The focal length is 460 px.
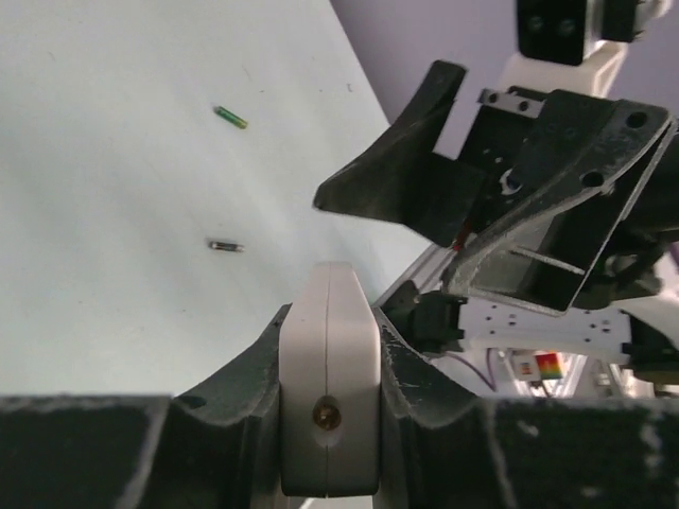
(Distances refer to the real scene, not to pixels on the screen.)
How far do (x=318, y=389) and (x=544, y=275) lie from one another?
16.7cm

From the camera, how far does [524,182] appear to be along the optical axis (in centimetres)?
23.6

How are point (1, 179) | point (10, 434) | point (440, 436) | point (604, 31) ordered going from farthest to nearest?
1. point (1, 179)
2. point (604, 31)
3. point (440, 436)
4. point (10, 434)

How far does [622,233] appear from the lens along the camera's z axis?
29.5cm

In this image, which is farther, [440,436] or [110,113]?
[110,113]

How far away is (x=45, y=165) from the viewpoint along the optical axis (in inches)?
17.58

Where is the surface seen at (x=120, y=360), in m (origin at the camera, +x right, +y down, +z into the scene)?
(-0.224, 0.108, 0.464)

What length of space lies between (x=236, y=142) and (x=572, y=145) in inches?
18.27

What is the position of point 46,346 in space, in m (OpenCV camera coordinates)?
(-0.274, 0.086, 0.422)

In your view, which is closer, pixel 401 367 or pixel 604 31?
pixel 401 367

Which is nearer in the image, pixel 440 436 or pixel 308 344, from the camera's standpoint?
pixel 440 436

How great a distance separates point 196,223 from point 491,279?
42.3cm

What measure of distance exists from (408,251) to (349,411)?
731 mm

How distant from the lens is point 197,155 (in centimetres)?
56.1

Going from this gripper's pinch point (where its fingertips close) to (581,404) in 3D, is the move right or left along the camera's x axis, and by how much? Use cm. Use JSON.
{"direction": "right", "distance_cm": 2.0}

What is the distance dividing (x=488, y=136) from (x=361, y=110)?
54.4 centimetres

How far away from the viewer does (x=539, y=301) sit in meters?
0.218

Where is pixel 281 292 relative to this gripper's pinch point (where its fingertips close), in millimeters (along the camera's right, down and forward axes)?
(-76, 31, 464)

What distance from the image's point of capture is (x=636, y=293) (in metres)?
0.350

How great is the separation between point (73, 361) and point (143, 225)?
0.510 feet

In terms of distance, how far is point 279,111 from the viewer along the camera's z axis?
66.0 centimetres

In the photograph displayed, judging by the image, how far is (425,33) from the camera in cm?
76.4

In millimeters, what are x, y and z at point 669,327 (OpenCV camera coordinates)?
(310, 68, 424)

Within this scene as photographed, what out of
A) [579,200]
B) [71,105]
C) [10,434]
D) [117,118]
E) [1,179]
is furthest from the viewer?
[117,118]

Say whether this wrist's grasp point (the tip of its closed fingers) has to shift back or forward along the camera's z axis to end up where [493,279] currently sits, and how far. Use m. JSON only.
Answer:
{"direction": "forward", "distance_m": 0.050}

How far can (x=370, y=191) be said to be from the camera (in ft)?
0.849

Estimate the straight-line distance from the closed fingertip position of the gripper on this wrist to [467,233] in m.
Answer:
0.147
